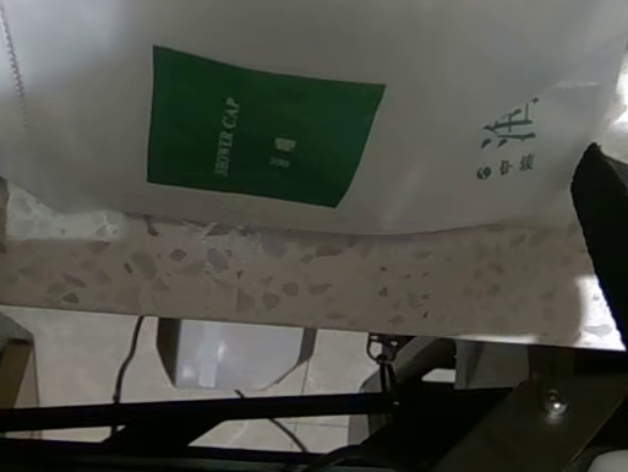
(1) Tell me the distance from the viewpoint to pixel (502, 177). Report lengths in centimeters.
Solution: That's 13.1 centimeters.
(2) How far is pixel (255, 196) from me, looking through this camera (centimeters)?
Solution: Looks like 13.0 centimeters.
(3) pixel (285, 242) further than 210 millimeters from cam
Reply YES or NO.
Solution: NO.
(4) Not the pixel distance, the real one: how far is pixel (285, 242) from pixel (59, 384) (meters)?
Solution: Somewhere around 1.339 meters.
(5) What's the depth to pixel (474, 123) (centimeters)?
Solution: 12.0 centimeters, roughly.
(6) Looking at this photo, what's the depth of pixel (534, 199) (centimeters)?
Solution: Pixel (534, 199) sits about 13.8 centimeters away.
